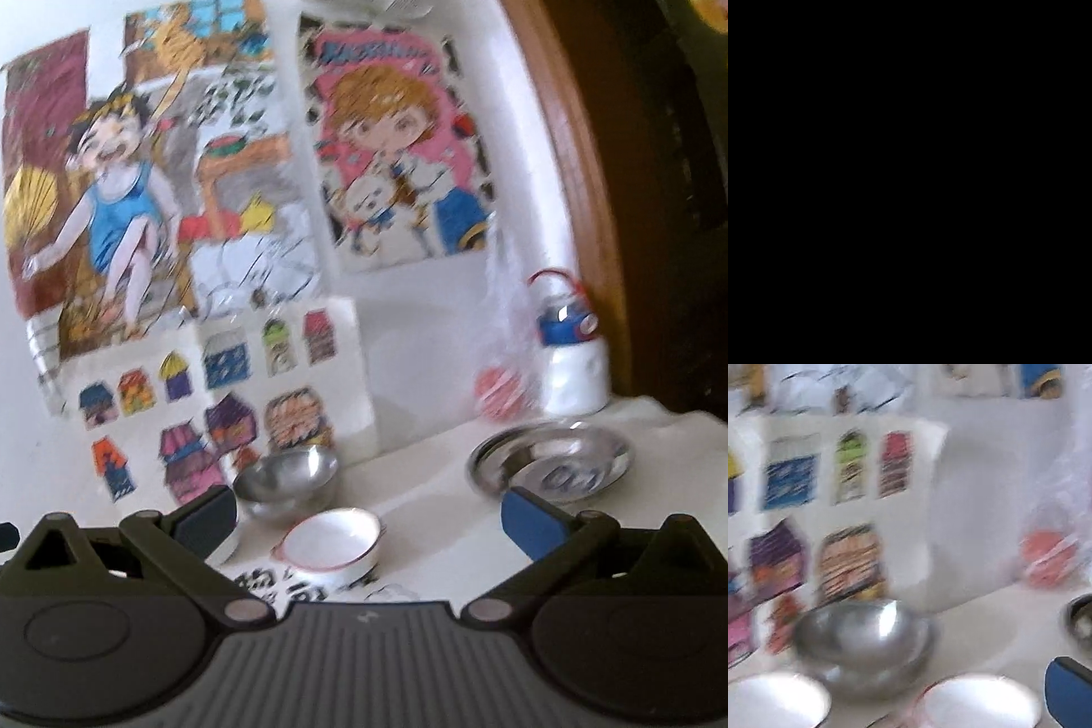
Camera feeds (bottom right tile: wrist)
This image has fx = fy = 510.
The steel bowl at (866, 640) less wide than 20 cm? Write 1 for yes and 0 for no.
1
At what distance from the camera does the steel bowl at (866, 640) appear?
0.438 m, roughly.
